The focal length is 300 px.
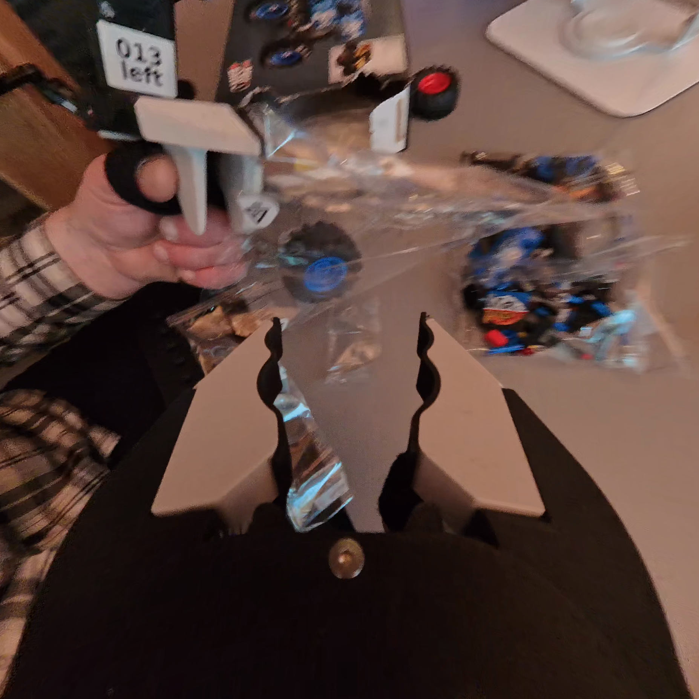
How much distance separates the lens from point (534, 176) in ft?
0.899

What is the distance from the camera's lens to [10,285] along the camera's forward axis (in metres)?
0.248

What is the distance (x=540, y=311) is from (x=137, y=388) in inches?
16.46

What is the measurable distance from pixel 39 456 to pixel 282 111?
0.390m

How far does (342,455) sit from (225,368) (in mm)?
163

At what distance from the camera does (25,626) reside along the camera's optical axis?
0.230 metres

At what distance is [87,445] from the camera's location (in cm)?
33.7

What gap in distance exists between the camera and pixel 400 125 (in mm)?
287

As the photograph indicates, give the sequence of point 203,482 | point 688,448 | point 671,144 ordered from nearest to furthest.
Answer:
1. point 203,482
2. point 688,448
3. point 671,144

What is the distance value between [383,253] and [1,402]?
465 millimetres

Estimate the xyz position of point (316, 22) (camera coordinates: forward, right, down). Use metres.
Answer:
(0.312, -0.034, -0.337)

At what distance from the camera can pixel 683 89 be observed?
0.302 metres

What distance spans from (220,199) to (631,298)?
319 millimetres

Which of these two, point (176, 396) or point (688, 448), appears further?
point (176, 396)

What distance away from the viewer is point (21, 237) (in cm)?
24.0

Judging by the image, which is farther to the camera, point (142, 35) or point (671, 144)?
point (671, 144)

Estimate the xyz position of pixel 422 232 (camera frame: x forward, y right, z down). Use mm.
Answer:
(295, 72, -114)

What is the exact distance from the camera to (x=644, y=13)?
1.123 feet

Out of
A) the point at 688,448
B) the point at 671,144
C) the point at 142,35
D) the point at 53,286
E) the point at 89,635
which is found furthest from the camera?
the point at 671,144

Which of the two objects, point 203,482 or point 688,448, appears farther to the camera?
point 688,448

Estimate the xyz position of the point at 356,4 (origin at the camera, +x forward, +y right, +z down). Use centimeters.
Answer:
(31.3, 0.7, -35.7)

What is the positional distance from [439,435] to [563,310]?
214mm

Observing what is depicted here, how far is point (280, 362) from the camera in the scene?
0.272m
